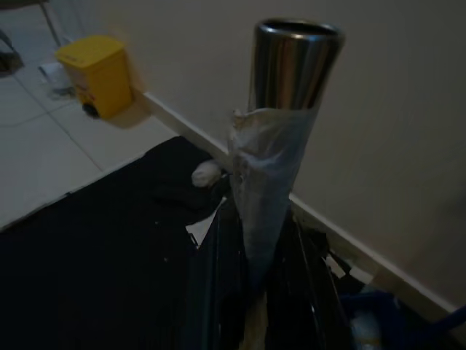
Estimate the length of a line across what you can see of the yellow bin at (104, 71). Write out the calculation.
True span ~ 20.0 cm
Endpoints: (75, 87), (125, 61)
Apparent span = sqrt((125 - 75)**2 + (87 - 61)**2) = 56 px
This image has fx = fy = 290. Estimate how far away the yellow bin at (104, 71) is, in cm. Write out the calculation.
Depth = focal length * true span / apparent span = 290 * 20.0 / 56 = 103.6 cm
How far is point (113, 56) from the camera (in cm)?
98.9
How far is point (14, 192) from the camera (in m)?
0.85
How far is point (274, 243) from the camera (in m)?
0.07
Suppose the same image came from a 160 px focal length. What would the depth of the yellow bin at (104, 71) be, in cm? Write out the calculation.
Depth = focal length * true span / apparent span = 160 * 20.0 / 56 = 57.1 cm
